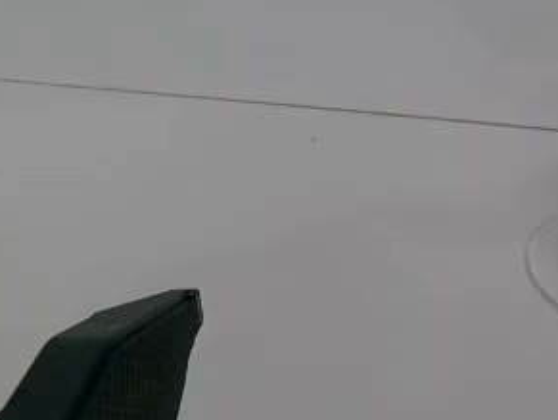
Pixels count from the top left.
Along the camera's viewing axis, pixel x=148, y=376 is 8 centimeters out.
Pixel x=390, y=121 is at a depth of 34 centimeters.
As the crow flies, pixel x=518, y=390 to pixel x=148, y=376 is 15 centimeters.
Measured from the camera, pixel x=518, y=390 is 21 centimeters away.
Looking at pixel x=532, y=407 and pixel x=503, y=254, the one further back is pixel x=503, y=254.
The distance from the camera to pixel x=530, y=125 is 34 centimeters.
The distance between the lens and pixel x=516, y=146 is 32 centimeters.
